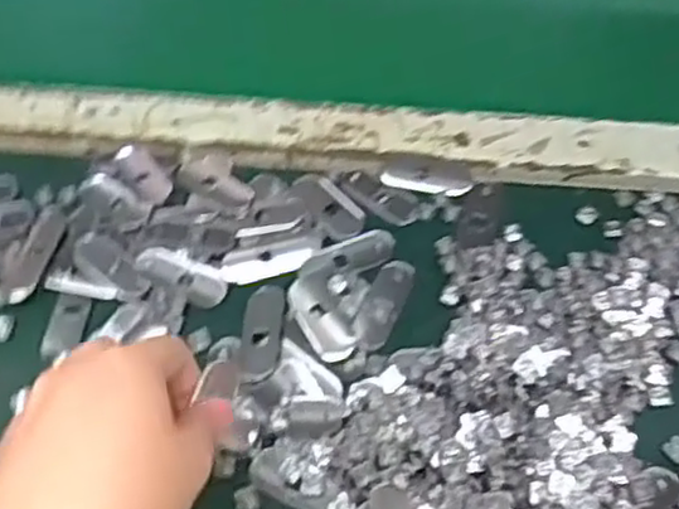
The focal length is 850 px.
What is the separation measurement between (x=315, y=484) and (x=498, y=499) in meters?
0.079

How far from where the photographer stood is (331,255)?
1.468 feet

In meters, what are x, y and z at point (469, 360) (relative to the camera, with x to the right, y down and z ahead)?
(0.061, 0.050, 0.400)

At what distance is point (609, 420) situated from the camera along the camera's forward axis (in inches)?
14.81

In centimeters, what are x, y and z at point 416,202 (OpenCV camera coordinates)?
(4.2, -2.9, 46.1)

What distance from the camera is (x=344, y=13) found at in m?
0.702

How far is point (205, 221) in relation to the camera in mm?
466

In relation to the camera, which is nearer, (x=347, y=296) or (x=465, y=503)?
(x=465, y=503)

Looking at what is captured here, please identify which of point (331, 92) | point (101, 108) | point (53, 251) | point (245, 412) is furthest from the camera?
point (331, 92)

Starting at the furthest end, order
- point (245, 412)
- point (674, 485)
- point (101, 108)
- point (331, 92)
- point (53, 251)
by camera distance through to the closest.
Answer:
point (331, 92) → point (101, 108) → point (53, 251) → point (245, 412) → point (674, 485)

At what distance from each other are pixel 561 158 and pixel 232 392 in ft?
0.707

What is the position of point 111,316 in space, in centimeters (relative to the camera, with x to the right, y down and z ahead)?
(-11.1, 3.0, 44.1)

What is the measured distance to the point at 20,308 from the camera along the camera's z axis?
450 millimetres

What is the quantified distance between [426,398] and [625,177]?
0.555 ft

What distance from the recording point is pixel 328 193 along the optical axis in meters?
0.467

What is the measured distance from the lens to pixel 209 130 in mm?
504

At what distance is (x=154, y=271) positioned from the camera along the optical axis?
450 mm

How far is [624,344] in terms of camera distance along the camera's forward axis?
39.5 centimetres

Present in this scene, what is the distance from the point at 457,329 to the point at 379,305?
4.1cm

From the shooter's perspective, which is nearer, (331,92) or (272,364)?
(272,364)

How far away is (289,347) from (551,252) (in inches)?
5.53

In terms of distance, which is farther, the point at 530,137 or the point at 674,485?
the point at 530,137

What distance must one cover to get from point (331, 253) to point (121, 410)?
0.170 meters
